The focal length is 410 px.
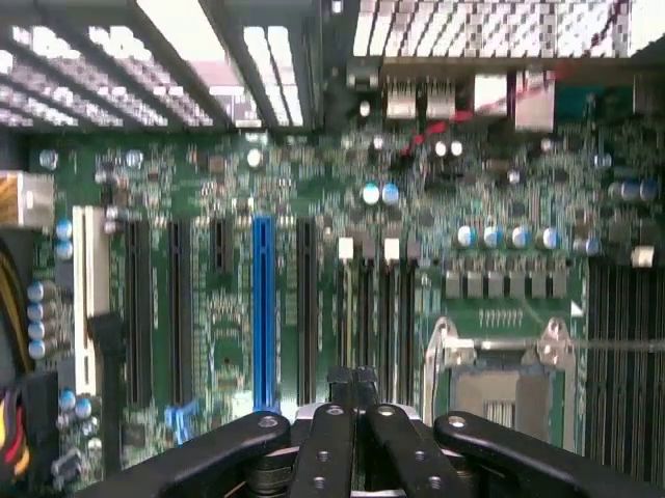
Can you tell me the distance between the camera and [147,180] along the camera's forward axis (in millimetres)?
199

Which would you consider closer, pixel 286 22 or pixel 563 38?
pixel 286 22

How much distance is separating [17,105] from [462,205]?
196 mm

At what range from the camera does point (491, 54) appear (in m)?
0.159

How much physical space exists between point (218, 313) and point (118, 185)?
79 millimetres

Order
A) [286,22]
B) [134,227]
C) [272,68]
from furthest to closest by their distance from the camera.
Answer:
[134,227] → [272,68] → [286,22]

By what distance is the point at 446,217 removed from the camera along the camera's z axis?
201 mm

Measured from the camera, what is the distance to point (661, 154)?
7.94 inches

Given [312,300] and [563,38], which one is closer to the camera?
[563,38]

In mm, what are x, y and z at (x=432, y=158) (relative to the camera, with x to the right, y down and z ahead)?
(48, -46, 195)

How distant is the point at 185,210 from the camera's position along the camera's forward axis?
200 mm

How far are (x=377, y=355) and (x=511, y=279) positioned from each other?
0.075 meters

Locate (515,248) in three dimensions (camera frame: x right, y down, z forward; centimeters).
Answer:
(9.1, -0.3, 20.1)

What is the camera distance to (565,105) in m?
0.193

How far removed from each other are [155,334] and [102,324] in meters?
0.027

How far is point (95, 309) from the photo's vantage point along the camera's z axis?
0.615 feet

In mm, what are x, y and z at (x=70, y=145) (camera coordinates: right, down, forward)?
(-128, -53, 198)

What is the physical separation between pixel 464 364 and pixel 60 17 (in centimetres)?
20.1

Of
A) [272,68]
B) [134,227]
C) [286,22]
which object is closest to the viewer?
[286,22]

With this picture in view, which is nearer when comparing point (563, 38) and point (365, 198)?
point (563, 38)

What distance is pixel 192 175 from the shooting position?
0.199 metres

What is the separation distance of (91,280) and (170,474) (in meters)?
0.138

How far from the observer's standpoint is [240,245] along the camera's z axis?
7.90 inches
